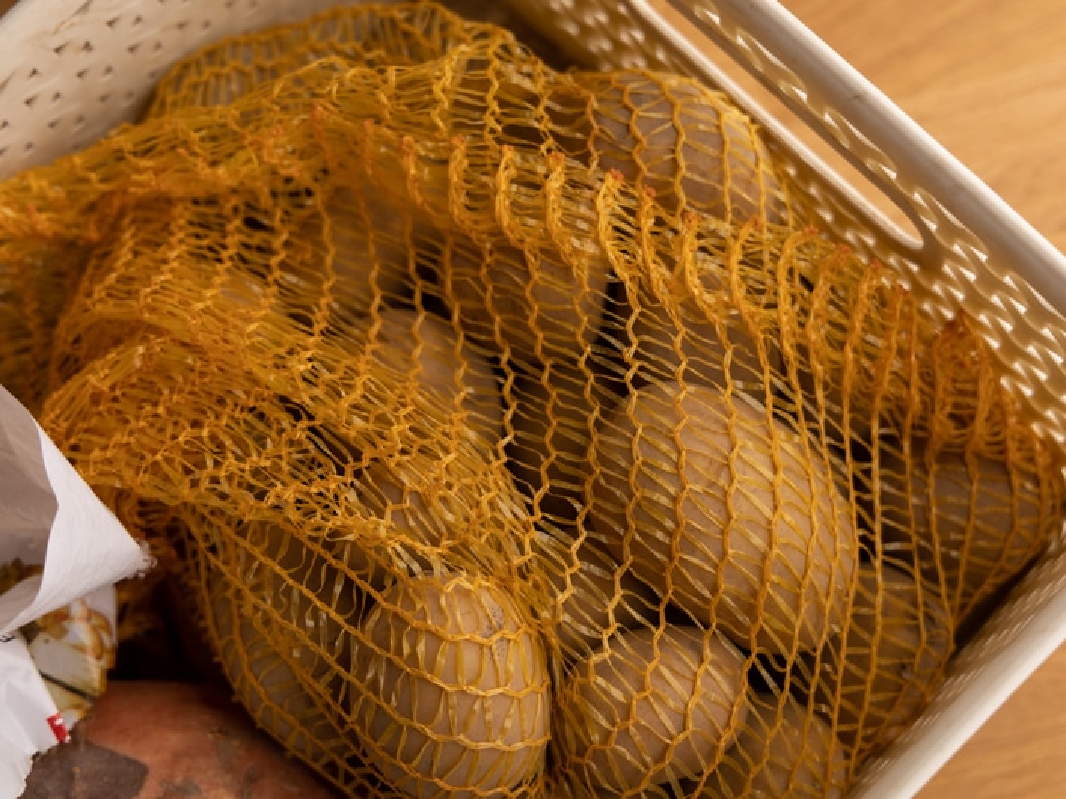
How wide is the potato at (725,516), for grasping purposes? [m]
0.059 m.
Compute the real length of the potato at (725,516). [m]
0.087 m.
